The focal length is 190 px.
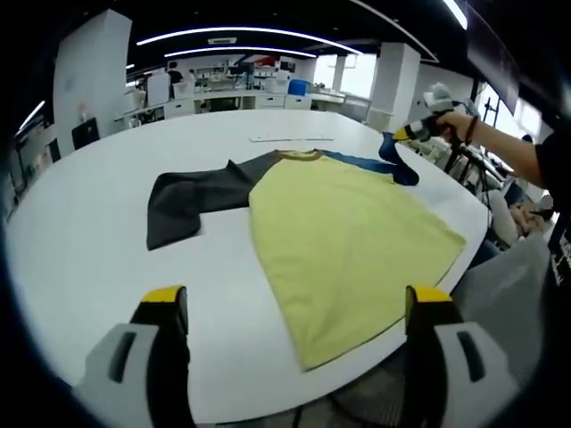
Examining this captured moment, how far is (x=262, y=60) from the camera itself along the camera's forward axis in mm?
4960

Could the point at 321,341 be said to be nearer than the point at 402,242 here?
Yes

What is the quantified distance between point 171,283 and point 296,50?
752.4 cm

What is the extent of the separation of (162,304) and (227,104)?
3517 millimetres

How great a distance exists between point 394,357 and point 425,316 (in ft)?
0.43

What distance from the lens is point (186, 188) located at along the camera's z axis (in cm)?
27.1

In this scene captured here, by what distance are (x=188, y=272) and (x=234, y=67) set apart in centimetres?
669.7

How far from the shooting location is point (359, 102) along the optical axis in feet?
7.97

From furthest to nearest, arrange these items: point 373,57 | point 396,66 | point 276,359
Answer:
1. point 373,57
2. point 396,66
3. point 276,359

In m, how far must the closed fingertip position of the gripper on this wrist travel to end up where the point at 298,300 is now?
0.07

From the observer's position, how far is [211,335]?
138mm

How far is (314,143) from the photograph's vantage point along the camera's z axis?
582 millimetres

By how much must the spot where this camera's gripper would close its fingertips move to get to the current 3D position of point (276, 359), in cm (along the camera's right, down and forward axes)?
(-1.4, 8.5, 0.6)

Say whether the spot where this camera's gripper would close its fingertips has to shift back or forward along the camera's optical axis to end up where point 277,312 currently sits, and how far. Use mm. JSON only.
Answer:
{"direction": "forward", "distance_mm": 46}

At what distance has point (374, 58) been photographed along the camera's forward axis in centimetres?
395.4

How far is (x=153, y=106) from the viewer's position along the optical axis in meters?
1.52

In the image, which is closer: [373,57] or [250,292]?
[250,292]

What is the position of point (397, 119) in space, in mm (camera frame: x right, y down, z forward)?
(2476, -2184, 3650)

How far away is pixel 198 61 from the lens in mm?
4121

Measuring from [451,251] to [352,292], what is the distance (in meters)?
0.23

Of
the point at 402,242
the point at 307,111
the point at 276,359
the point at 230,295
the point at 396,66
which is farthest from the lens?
the point at 396,66

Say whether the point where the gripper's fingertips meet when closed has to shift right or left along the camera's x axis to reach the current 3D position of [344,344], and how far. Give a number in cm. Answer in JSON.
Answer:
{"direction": "right", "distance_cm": 5.2}

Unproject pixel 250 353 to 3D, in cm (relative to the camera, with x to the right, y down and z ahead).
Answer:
(-4.0, 13.1, 13.2)

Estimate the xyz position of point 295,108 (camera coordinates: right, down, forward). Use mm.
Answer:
(22, -1417, 2358)

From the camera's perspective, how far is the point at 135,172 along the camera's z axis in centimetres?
34.8

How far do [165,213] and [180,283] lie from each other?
133 millimetres

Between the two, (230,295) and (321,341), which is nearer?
(321,341)
